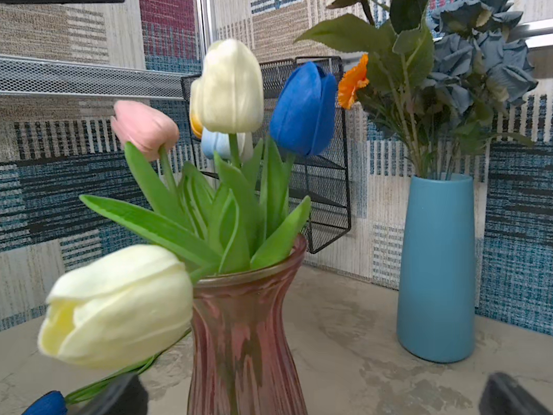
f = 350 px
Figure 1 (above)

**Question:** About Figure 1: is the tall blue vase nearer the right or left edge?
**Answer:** right

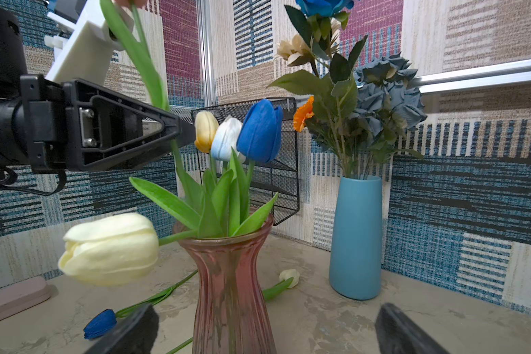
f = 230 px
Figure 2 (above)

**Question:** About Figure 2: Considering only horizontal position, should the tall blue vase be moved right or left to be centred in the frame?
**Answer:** left

